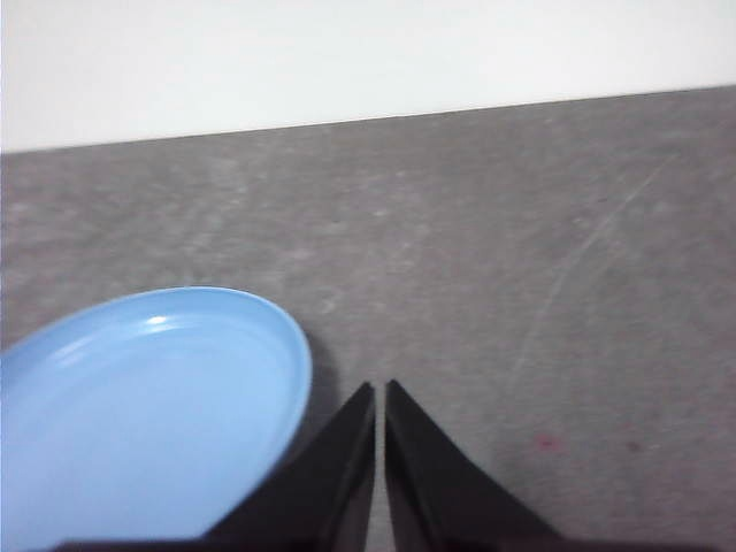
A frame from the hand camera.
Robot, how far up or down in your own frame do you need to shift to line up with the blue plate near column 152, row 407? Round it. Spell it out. down: ten centimetres
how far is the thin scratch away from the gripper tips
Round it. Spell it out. twenty-nine centimetres
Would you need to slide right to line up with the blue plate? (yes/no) no
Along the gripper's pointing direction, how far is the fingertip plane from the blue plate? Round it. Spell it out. fourteen centimetres
